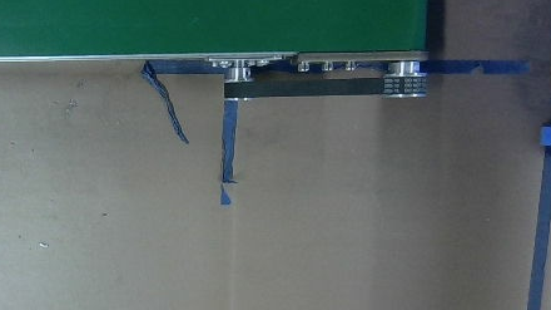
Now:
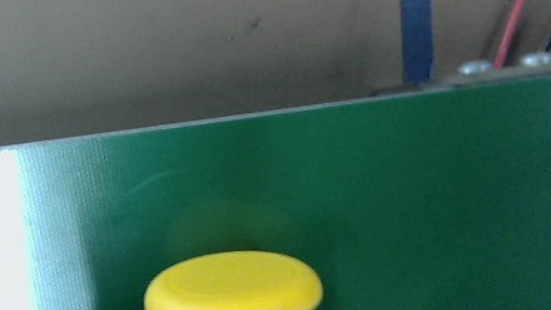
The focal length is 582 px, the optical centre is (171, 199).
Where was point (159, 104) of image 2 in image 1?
out of view
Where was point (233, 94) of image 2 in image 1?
out of view
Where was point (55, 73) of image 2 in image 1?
out of view
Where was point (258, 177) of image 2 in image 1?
out of view
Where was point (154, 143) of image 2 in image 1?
out of view
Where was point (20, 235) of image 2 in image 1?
out of view
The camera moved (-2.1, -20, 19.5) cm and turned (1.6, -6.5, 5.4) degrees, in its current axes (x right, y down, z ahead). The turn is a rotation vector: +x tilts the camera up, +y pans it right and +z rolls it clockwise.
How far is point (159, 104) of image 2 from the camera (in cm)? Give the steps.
Same point in image 1: out of view, so can't triangulate
Depth ≈ 21.7 cm
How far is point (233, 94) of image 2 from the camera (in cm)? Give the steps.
Same point in image 1: out of view, so can't triangulate
Depth ≈ 21.3 cm
